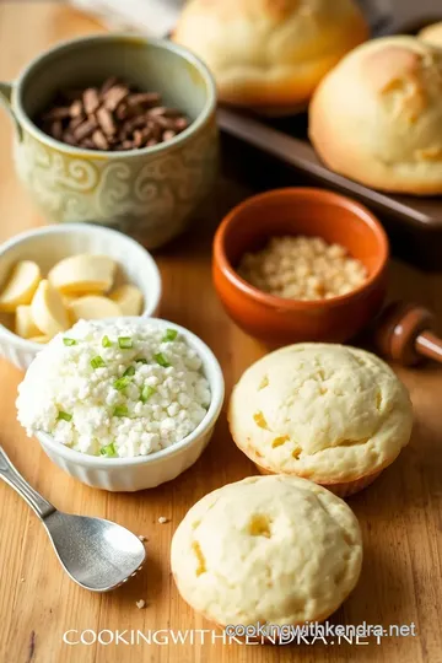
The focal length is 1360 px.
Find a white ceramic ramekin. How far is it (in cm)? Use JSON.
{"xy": [158, 459], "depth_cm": 55.2}
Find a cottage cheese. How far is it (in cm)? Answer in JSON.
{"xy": [116, 389], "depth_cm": 56.1}
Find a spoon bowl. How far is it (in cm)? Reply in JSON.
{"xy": [95, 550], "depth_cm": 54.8}
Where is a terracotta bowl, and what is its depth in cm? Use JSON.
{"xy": [307, 222], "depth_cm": 66.3}
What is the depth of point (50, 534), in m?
0.554
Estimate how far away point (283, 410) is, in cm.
56.1
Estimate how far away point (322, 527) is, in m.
0.522
